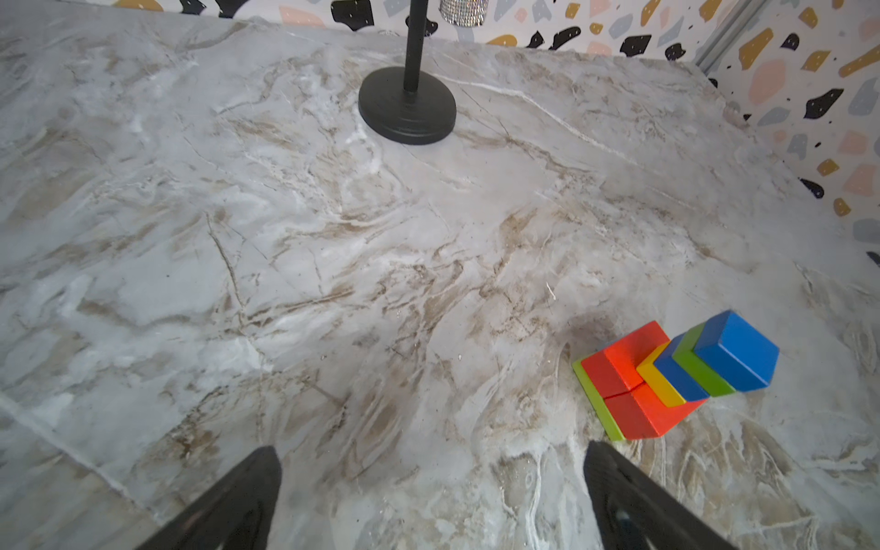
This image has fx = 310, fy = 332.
**Hey, is the round black stand at (404, 101) within 0.2 m of your fingertips right now? Reply YES or NO.**
NO

**Hey, is the yellow block at (646, 369) within 0.4 m of your fingertips right now? Reply YES or NO.**
YES

